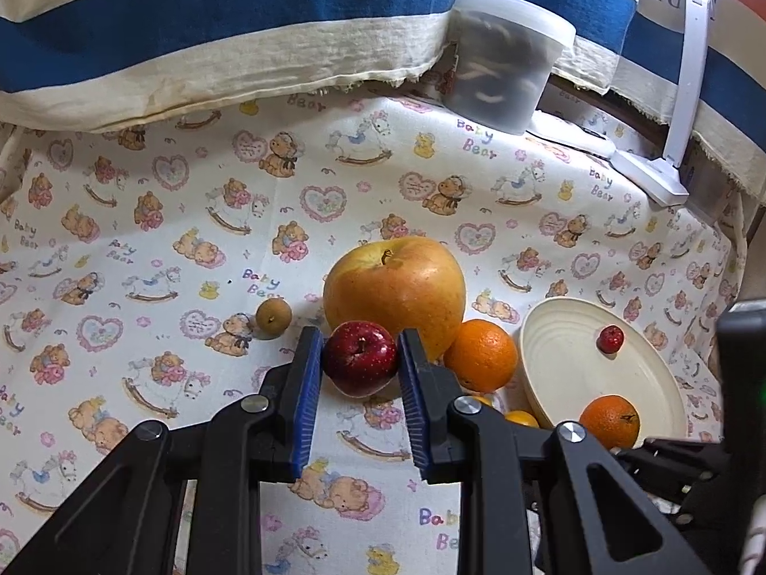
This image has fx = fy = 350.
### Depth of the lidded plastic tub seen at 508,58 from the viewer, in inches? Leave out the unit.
8.7

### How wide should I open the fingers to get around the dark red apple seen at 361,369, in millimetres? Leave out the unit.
25

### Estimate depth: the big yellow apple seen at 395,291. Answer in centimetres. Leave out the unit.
17.7

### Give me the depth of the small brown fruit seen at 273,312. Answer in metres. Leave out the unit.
0.221

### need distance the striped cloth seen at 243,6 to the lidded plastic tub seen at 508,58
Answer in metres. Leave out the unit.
0.190

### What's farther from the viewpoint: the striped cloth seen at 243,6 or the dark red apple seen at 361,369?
striped cloth

